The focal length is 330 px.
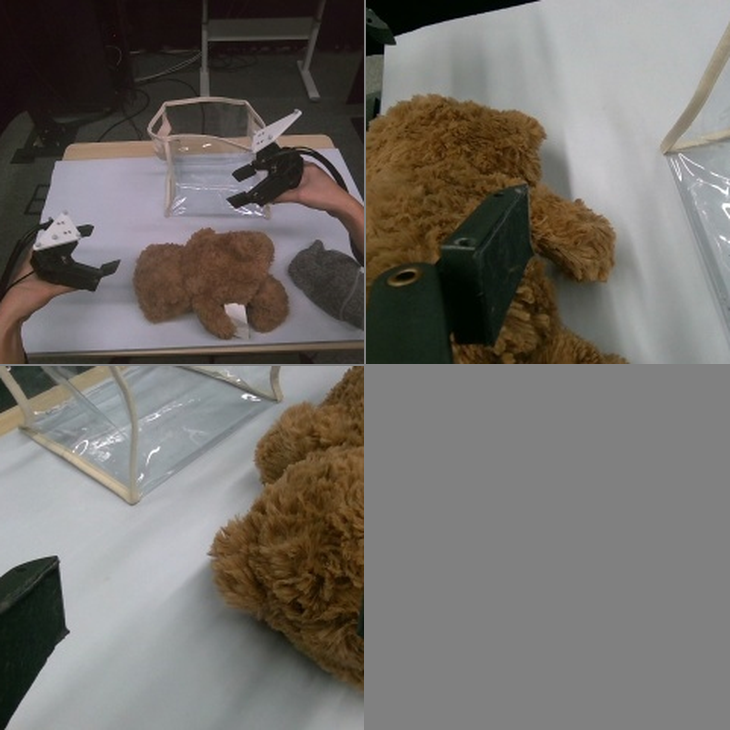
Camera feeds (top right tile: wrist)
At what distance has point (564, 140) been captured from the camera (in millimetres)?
350

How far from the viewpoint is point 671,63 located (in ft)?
1.223

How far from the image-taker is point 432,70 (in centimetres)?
44.9

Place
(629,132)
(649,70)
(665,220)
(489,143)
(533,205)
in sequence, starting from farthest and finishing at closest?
(649,70) > (629,132) > (665,220) > (489,143) > (533,205)

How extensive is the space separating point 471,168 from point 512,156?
37mm

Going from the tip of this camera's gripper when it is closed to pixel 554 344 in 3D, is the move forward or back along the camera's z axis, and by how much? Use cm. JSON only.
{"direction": "forward", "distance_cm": 5.5}

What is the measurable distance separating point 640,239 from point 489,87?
0.259 meters

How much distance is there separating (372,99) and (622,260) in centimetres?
153.4

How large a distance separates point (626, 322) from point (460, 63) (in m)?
0.371

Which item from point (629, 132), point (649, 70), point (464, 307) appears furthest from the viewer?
point (649, 70)

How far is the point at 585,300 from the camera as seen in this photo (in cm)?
26.3

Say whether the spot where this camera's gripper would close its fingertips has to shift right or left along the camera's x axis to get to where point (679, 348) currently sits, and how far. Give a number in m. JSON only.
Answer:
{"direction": "right", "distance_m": 0.070}

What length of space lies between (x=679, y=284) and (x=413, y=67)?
1.364 feet

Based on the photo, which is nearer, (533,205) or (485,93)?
(533,205)

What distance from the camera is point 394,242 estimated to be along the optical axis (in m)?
0.149

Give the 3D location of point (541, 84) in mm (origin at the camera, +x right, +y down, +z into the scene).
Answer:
(-6, -117, 399)

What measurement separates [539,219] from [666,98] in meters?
0.229

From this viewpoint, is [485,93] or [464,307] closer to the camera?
[464,307]

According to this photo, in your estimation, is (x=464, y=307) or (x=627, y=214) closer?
(x=464, y=307)

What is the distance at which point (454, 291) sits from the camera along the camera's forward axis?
0.071 m

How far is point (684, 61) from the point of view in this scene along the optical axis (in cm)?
37.1

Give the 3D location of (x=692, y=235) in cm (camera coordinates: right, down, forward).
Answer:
(12.4, 4.6, 26.7)

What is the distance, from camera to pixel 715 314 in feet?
0.767

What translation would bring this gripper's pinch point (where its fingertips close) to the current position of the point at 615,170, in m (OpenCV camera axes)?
(0.040, -0.020, 0.207)

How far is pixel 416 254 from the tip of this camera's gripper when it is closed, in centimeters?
9.1

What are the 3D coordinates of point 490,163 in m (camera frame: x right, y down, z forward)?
(-0.037, -0.013, 0.229)

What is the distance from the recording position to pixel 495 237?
76 millimetres
